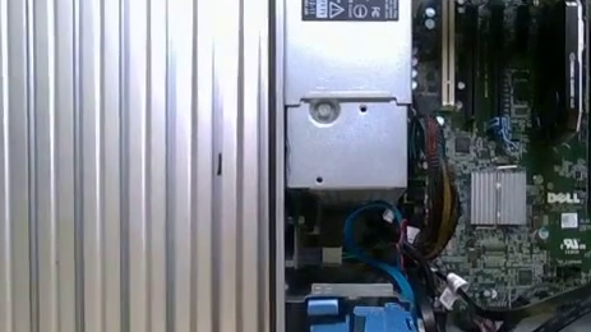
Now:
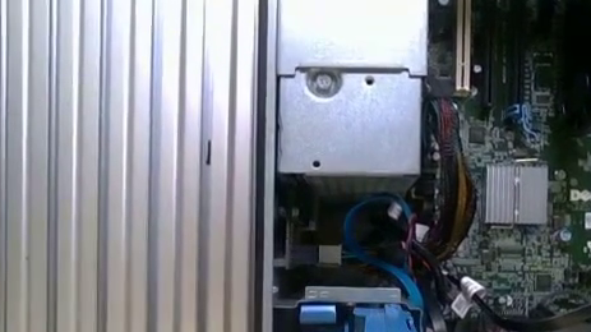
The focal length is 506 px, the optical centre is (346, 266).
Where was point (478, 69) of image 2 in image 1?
[461, 86]
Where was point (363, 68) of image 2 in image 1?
[357, 98]
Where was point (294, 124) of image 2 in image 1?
[300, 147]
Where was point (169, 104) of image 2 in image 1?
[182, 120]
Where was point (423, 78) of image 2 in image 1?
[408, 105]
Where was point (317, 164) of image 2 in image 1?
[320, 180]
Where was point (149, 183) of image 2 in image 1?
[166, 192]
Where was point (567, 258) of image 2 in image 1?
[545, 254]
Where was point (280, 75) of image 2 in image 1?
[287, 105]
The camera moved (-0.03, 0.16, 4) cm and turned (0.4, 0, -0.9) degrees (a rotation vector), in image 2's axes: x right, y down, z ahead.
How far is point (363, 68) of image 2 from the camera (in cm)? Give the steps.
Same point in image 1: (357, 98)
Lens distortion: small
Without the rotation = (357, 98) rotated by (-0.4, 0, 0.9) degrees = (360, 102)
Parallax in y = 102 − 68 = 34 px
Pixels from centre = 102 − 266 = -164 px
Depth = (focal length × move down − pixels from centre × move ahead) / parallax = (506 × 0.16 − (-164) × 4) / 34 = (80.96 − (-656)) / 34 = 736.96 / 34 = 21.7 cm
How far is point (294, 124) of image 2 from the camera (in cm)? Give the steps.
Same point in image 1: (300, 147)
Lens distortion: small
Without the rotation = (300, 147) rotated by (-0.4, 0, 0.9) degrees = (302, 150)
Parallax in y = 150 − 124 = 26 px
Pixels from centre = 150 − 266 = -116 px
Depth = (focal length × move down − pixels from centre × move ahead) / parallax = (506 × 0.16 − (-116) × 4) / 26 = (80.96 − (-464)) / 26 = 544.96 / 26 = 21.0 cm
